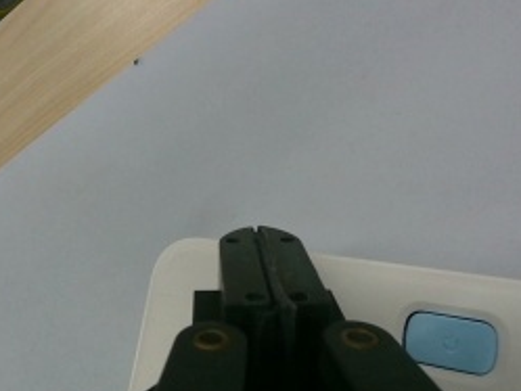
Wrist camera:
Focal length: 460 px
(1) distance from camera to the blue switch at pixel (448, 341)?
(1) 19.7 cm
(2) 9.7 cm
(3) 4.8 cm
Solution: 2
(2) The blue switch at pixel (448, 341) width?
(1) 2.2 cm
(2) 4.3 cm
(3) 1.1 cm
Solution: 3
